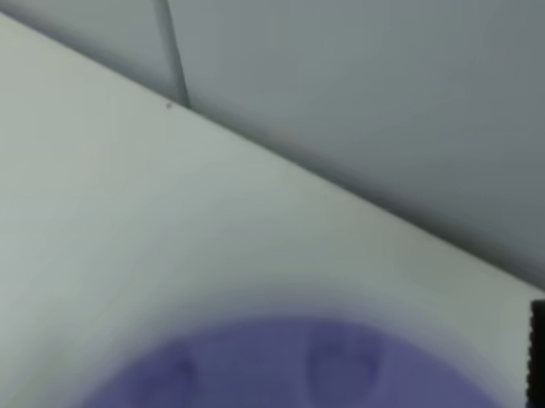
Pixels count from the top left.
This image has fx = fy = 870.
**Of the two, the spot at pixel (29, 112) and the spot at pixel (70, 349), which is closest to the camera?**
The spot at pixel (70, 349).

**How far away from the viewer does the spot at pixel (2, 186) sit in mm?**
210 millimeters.

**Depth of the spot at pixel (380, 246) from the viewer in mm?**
201 millimeters.

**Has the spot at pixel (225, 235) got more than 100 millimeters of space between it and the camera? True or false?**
True.

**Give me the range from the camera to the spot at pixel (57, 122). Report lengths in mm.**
227 millimeters.

